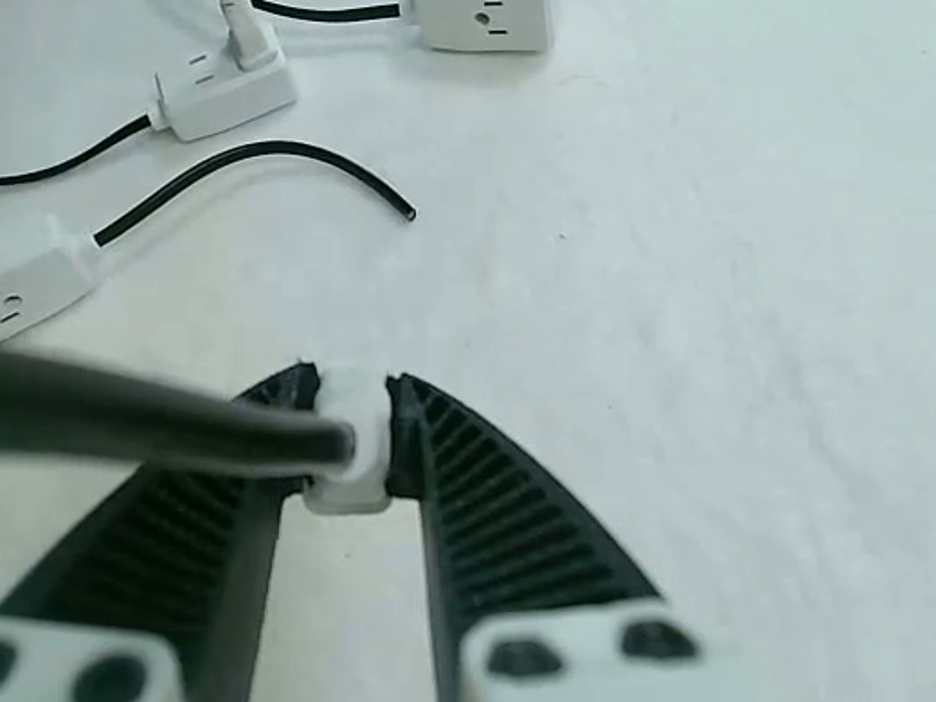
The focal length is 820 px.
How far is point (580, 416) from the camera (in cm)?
21.3
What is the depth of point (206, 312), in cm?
25.9
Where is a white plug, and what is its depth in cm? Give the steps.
Location: (479, 2)
Opposite edges: (409, 0), (555, 0)
Size in the image = 555 - 409 = 146 px
Real size ≈ 4.7 cm
Distance from the camera = focal length × real size / size in the image = 820 × 4.7 / 146 = 26.4 cm
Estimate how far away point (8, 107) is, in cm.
32.9
